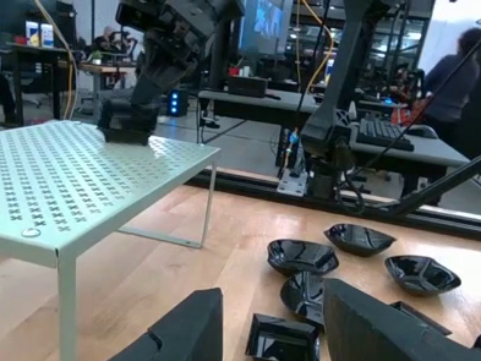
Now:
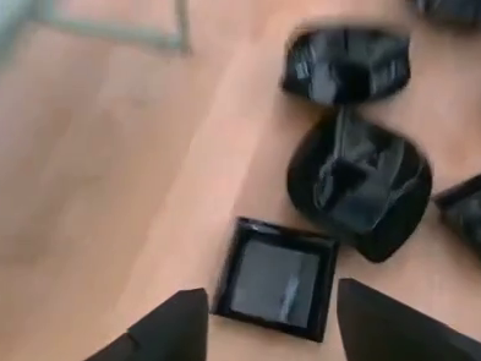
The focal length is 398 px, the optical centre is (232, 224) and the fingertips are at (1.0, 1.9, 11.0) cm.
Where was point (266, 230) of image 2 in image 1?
[271, 323]
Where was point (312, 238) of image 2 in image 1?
[300, 327]
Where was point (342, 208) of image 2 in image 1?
[311, 312]
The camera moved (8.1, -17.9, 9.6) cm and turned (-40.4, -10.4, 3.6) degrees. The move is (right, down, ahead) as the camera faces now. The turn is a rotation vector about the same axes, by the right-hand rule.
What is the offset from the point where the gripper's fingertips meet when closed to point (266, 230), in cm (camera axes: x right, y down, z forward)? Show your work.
Match in image 1: (271, 323)
Lens distortion: small
With the camera's turn undone = (271, 323) rotated by (40.4, 10.4, -3.6) degrees = (353, 18)
Shift in y = 18 − 230 = -212 px
Pixels from centre = 18 − 224 = -206 px
Depth = (focal length × move down − pixels from centre × move ahead) / shift = (398 × (-17.9) − (-206) × 9.6) / (-212) = (-7124.2 − (-1977.6)) / (-212) = -5146.6 / (-212) = 24.3 cm
Right of the camera = (x − centre x) × depth / focal length = (266 − 232) × 24.3 / 398 = 2.1 cm
Down from the camera = (y − centre y) × depth / focal length = (230 − 224) × 24.3 / 398 = 0.4 cm
Offset = (right, down, depth) − fingertips = (2.1, 0.4, 24.3) − (1.0, 1.9, 11.0) = (1.1, -1.5, 13.3) cm
Between the fingers? no
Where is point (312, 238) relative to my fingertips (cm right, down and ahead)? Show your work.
Match in image 1: (300, 327)
Lens distortion: small
With the camera's turn undone = (300, 327) rotated by (40.4, 10.4, -3.6) degrees = (387, 20)
Shift in y = 20 − 238 = -218 px
Pixels from centre = 20 − 224 = -204 px
Depth = (focal length × move down − pixels from centre × move ahead) / shift = (398 × (-17.9) − (-204) × 9.6) / (-218) = (-7124.2 − (-1958.4)) / (-218) = -5165.8 / (-218) = 23.7 cm
Right of the camera = (x − centre x) × depth / focal length = (312 − 232) × 23.7 / 398 = 4.8 cm
Down from the camera = (y − centre y) × depth / focal length = (238 − 224) × 23.7 / 398 = 0.8 cm
Offset = (right, down, depth) − fingertips = (4.8, 0.8, 23.7) − (1.0, 1.9, 11.0) = (3.8, -1.1, 12.7) cm
Between the fingers? no
